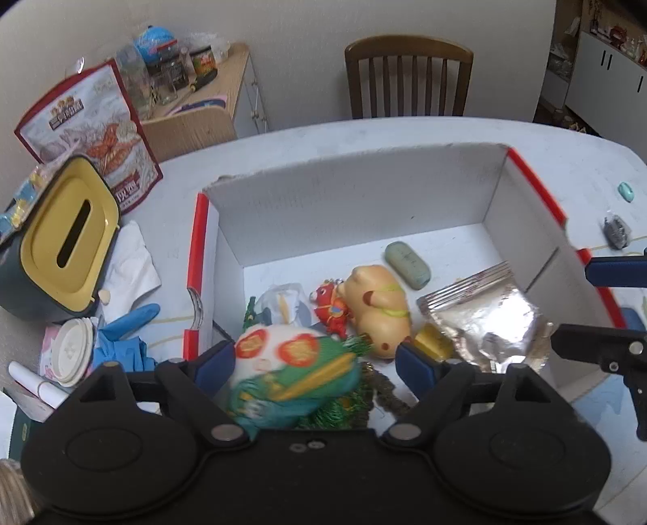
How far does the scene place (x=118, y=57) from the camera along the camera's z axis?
0.459 metres

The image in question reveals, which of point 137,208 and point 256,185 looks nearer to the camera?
point 256,185

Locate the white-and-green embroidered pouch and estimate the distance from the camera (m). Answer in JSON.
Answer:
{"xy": [291, 376], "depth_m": 0.125}

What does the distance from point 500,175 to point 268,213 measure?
0.738 ft

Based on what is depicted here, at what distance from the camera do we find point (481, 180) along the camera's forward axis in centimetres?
24.9

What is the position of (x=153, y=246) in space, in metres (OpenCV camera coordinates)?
(-0.208, -0.036, 0.344)

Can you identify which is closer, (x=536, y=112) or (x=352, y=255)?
(x=352, y=255)

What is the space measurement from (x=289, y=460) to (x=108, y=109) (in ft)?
1.442

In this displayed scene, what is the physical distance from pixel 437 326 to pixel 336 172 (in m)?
0.141

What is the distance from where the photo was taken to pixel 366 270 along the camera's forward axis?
228 millimetres

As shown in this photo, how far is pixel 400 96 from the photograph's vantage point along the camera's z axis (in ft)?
2.987

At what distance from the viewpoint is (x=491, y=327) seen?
184 millimetres

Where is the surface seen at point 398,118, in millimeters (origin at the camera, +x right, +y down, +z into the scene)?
(134, -260, 440)

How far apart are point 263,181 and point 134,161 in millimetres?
274

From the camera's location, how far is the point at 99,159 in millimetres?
312

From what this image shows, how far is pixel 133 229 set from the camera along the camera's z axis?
0.358 meters

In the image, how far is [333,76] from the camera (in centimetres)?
91.2

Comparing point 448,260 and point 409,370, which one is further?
point 448,260
